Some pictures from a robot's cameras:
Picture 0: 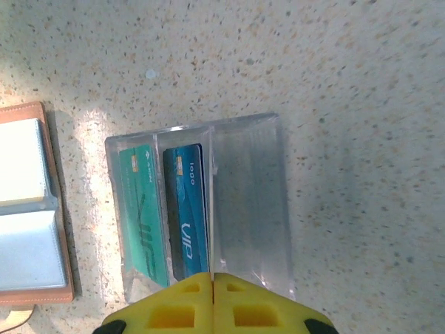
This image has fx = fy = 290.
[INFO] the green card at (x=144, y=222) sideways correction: left: 43 mm
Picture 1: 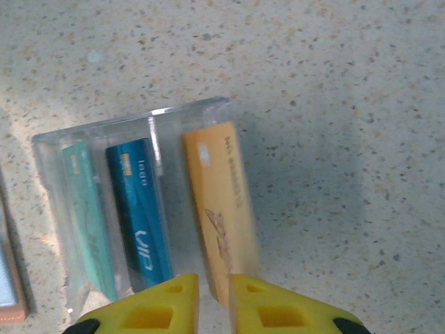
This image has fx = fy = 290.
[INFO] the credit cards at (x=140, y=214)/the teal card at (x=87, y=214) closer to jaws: the credit cards
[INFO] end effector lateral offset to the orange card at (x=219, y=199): right: 3 mm
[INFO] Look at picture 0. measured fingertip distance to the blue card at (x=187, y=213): 77 mm
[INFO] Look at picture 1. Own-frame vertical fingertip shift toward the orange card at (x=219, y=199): up
